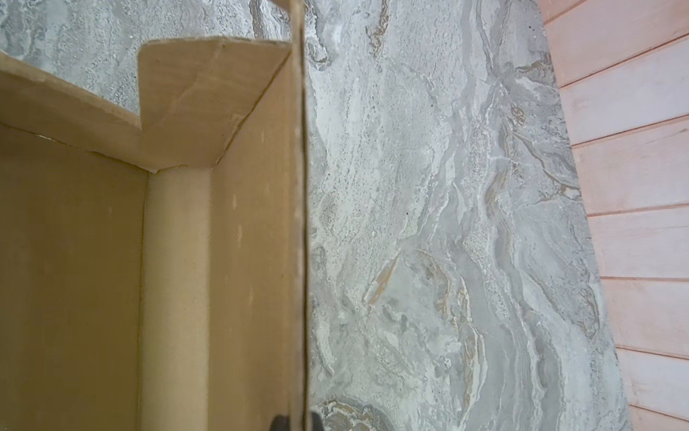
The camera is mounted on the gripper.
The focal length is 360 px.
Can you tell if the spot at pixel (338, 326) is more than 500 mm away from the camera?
nope
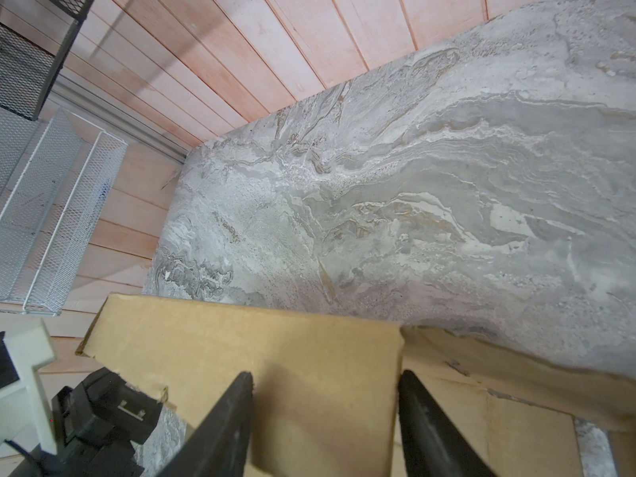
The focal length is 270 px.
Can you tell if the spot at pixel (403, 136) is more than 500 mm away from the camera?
nope
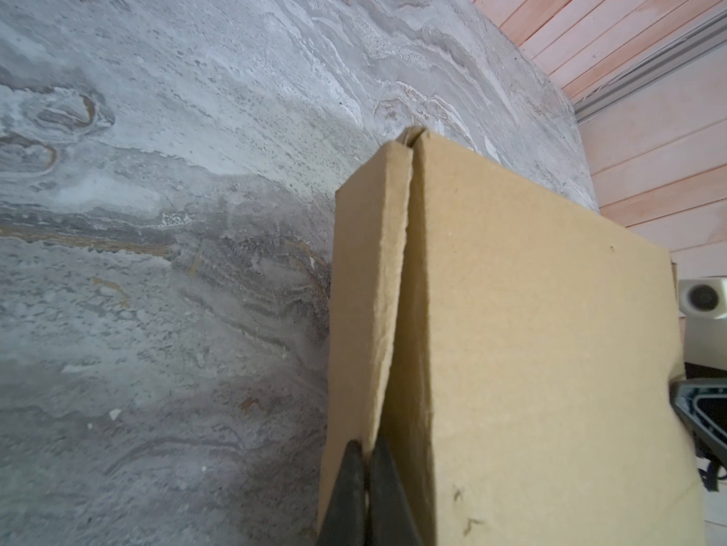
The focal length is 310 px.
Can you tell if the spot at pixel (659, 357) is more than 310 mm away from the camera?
nope
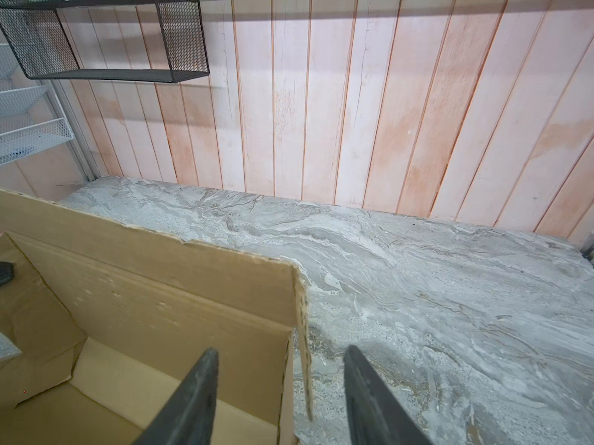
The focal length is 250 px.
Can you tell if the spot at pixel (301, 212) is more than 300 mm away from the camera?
yep
